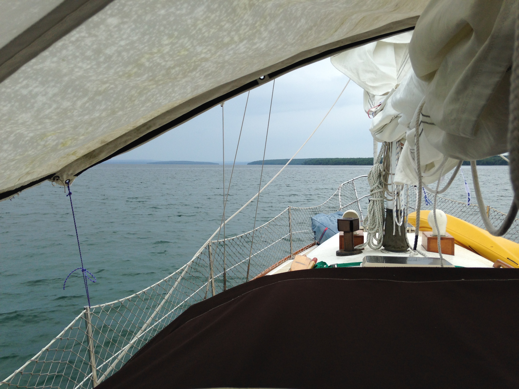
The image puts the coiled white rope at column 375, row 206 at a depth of 3.5 meters.
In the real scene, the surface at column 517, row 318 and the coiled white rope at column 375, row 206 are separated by 2.2 meters, point to point.
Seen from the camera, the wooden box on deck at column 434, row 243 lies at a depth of 3.4 meters.
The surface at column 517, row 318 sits 1.4 meters from the camera.
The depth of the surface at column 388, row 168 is 3.5 meters.
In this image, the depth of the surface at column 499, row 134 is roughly 1.1 meters.
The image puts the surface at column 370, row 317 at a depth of 1.4 meters.
